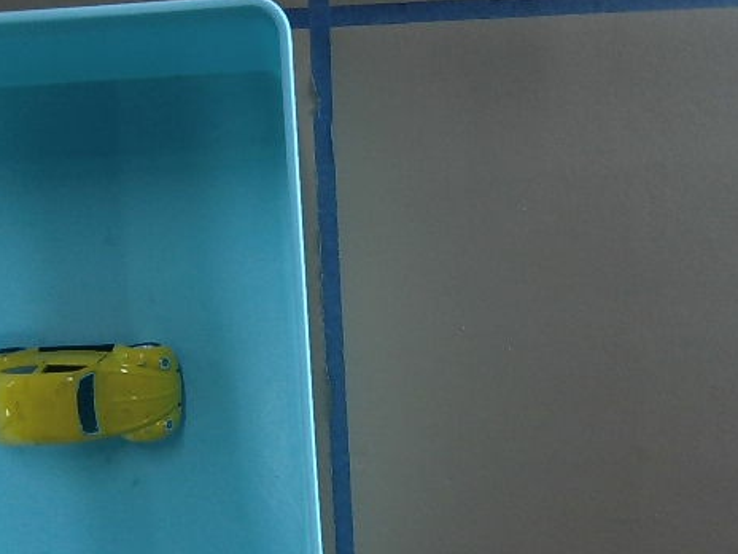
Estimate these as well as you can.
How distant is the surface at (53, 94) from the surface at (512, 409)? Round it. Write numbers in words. Eleven inches.
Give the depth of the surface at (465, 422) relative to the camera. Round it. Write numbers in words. Fifteen inches.
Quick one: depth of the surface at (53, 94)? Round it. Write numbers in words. Fourteen inches.
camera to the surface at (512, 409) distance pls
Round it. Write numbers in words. Fifteen inches.
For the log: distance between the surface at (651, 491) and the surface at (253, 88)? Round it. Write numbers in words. Twelve inches.
